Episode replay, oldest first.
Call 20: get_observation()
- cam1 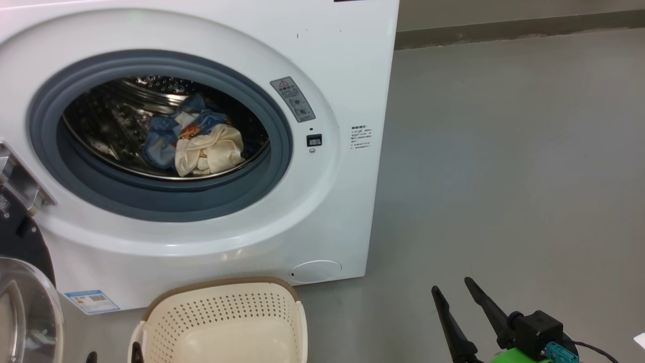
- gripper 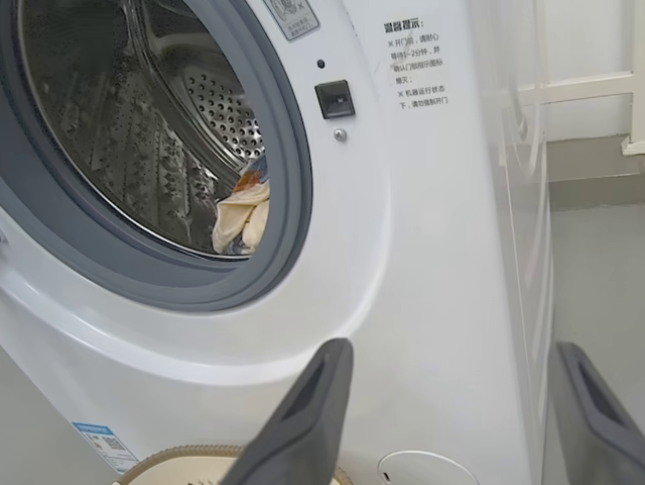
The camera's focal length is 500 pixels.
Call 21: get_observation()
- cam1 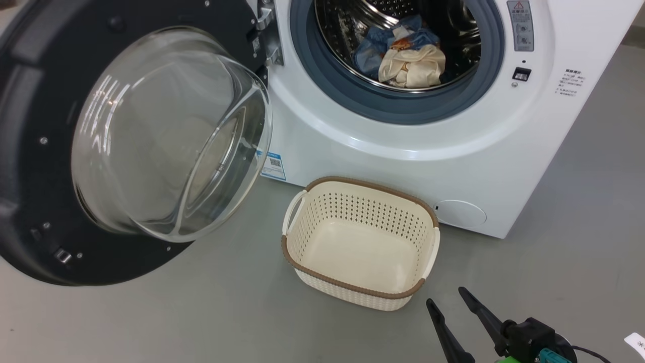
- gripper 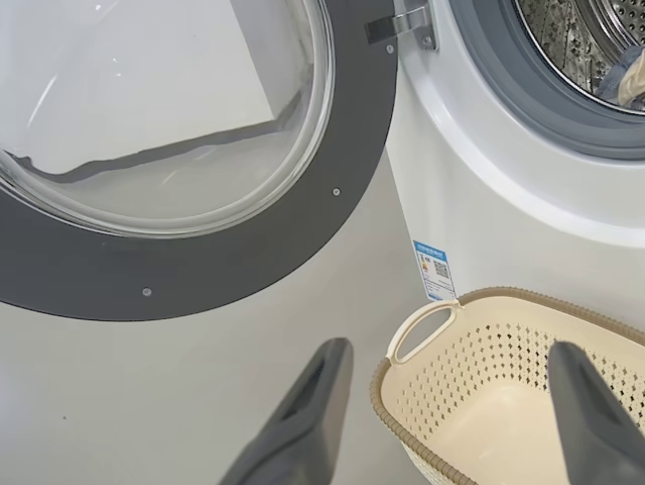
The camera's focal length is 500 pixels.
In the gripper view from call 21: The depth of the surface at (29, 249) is 16.6 inches.
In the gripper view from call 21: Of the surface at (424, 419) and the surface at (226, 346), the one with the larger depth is the surface at (226, 346).
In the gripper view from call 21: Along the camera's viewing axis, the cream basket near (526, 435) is 19.8 inches out.
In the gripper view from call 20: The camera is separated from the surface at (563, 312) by 28.2 inches.
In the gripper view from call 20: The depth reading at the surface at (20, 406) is 39.0 inches.
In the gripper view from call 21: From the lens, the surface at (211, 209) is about 18.4 inches away.
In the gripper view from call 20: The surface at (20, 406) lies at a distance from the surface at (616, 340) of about 40.4 inches.
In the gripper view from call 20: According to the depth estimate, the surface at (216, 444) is 21.5 inches from the camera.
